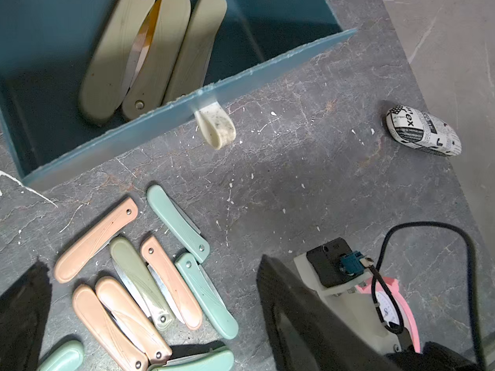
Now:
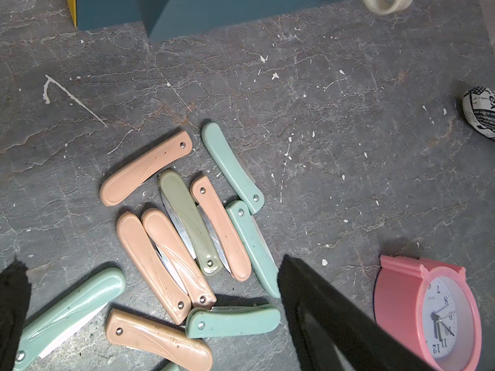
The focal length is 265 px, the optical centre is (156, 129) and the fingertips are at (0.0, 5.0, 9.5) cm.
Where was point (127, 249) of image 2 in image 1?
[83, 321]
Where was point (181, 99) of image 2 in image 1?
[126, 167]
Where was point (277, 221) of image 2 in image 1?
[225, 265]
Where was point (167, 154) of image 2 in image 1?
[115, 223]
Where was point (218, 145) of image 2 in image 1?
[162, 204]
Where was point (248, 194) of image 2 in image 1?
[194, 245]
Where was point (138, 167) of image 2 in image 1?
[89, 239]
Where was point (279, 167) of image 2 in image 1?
[223, 213]
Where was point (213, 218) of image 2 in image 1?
[162, 275]
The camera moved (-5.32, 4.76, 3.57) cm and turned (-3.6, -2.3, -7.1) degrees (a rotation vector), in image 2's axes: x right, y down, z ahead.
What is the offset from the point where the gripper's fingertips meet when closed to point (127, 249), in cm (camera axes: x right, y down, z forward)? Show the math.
Same point in image 1: (83, 321)
Lens distortion: small
Without the rotation = (83, 321) rotated by (3.6, 2.3, 7.1) degrees = (76, 286)
Parallax in x = 76 − 127 = -51 px
Pixels from centre = 76 − 156 = -80 px
Depth = (focal length × move right − pixels from centre × move ahead) / parallax = (265 × (-5.32) − (-80) × 3.57) / (-51) = (-1409.8 − (-285.6)) / (-51) = -1124.2 / (-51) = 22.0 cm
Right of the camera ≈ -2.4 cm
Down from the camera ≈ 9.3 cm
From the fingertips = (right, down, depth) − fingertips = (-2.4, 9.3, 22.0) − (0.0, 5.0, 9.5) = (-2.4, 4.3, 12.5) cm
Is that point where the fingertips would close? no
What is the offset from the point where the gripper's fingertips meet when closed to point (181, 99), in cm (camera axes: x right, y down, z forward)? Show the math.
Same point in image 1: (126, 167)
Lens distortion: small
Without the rotation = (126, 167) rotated by (3.6, 2.3, 7.1) degrees = (133, 147)
Parallax in x = 133 − 181 = -48 px
Pixels from centre = 133 − 156 = -23 px
Depth = (focal length × move right − pixels from centre × move ahead) / parallax = (265 × (-5.32) − (-23) × 3.57) / (-48) = (-1409.8 − (-82.11)) / (-48) = -1327.69 / (-48) = 27.7 cm
Right of the camera ≈ 2.7 cm
Down from the camera ≈ -3.0 cm
From the fingertips = (right, down, depth) − fingertips = (2.7, -3.0, 27.7) − (0.0, 5.0, 9.5) = (2.7, -8.0, 18.2) cm
Is that point where the fingertips would close? no
